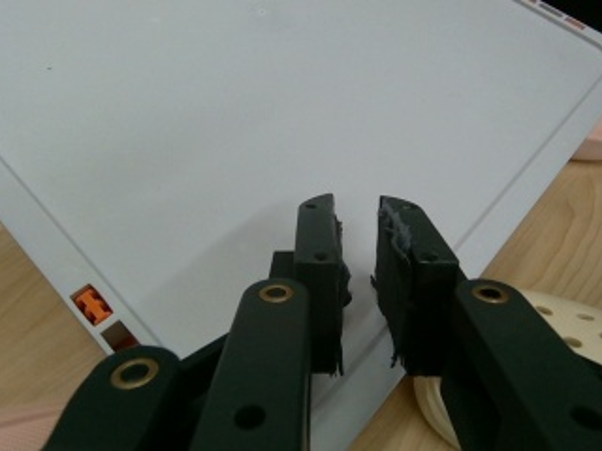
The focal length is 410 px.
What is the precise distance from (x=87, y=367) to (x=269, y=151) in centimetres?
19.7

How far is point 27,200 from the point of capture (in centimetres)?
10.7

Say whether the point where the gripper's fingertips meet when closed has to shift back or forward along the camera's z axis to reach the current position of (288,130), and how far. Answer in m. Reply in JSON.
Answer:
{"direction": "forward", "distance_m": 0.023}

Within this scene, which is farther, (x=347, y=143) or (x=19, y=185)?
(x=347, y=143)

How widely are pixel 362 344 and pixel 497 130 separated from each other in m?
0.103

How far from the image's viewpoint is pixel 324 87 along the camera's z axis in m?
0.147

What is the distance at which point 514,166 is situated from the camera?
13.6cm

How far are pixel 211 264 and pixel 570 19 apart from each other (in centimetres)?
21.3

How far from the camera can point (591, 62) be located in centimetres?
17.7

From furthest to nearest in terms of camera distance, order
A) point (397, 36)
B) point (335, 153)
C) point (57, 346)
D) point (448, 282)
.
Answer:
1. point (57, 346)
2. point (397, 36)
3. point (335, 153)
4. point (448, 282)

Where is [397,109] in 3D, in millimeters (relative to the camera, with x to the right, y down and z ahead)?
(35, -42, 146)

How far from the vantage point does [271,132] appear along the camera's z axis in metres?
0.132

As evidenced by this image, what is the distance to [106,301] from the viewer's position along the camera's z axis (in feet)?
0.312

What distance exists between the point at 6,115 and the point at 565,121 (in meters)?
0.190

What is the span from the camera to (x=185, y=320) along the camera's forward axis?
0.096 meters

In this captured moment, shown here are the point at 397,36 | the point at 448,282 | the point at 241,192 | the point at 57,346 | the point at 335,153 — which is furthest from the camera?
the point at 57,346

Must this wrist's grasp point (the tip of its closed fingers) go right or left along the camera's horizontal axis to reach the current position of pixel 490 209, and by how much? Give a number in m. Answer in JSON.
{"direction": "right", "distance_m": 0.045}

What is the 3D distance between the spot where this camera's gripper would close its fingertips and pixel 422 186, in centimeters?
3.3

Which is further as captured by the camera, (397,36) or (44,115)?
(397,36)

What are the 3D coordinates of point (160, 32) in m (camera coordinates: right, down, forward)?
(-0.051, -0.071, 0.151)

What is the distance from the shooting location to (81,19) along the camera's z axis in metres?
0.150

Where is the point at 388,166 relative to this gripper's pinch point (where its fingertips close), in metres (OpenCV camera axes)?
(0.014, -0.021, 0.020)

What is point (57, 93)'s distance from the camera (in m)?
0.129

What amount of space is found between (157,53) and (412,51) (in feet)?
0.327

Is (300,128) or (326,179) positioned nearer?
(326,179)

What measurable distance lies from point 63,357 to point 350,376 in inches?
8.96

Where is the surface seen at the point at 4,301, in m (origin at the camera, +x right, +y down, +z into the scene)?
(-0.185, 0.048, 0.260)
